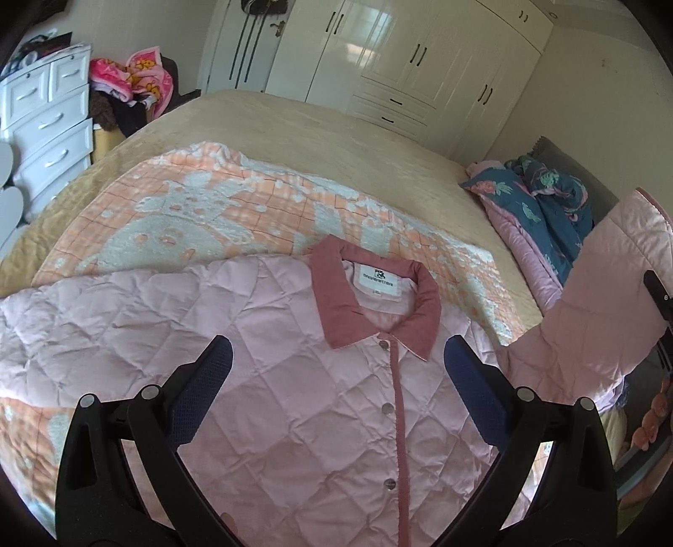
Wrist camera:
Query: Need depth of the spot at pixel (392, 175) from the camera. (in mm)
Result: about 893 mm
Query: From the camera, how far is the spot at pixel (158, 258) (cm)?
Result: about 33.1 cm
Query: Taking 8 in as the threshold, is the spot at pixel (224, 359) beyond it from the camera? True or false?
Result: false
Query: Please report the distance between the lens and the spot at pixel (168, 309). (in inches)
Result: about 10.2 in
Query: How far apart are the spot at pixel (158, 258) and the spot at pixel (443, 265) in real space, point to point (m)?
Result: about 0.583 m
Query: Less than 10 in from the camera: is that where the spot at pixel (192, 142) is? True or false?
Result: false
